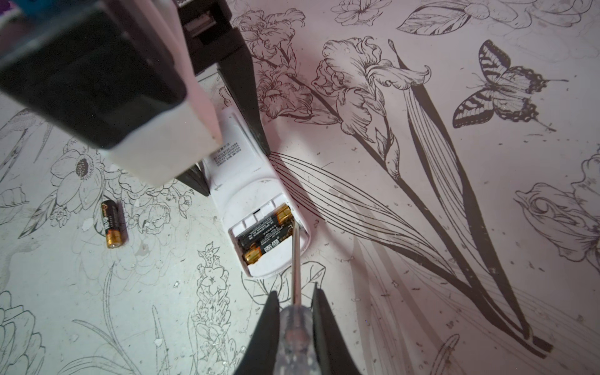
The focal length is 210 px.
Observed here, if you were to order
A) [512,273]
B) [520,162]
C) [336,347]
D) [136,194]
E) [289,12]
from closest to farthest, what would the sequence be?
[336,347]
[512,273]
[520,162]
[136,194]
[289,12]

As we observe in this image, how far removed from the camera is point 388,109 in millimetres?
190

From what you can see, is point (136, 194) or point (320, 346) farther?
point (136, 194)

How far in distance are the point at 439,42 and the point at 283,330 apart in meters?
0.26

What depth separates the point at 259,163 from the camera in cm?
17.5

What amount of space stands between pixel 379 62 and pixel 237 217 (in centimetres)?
19.3

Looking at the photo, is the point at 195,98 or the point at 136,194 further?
the point at 136,194

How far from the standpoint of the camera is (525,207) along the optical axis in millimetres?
145

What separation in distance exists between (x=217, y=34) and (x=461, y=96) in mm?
199

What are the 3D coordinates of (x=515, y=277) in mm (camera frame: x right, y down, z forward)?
(139, 56, 133)

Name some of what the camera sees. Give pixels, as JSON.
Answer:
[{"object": "clear-handled screwdriver", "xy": [296, 259]}]

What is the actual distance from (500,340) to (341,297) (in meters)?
0.09

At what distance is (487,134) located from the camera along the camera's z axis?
16.7 cm

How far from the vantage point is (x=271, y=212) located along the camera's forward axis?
0.16 m

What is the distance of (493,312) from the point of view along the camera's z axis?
0.13m

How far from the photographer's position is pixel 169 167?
0.232 feet

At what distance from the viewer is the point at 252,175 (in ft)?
0.56

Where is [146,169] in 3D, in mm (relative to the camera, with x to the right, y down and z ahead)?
(-47, -4, 67)
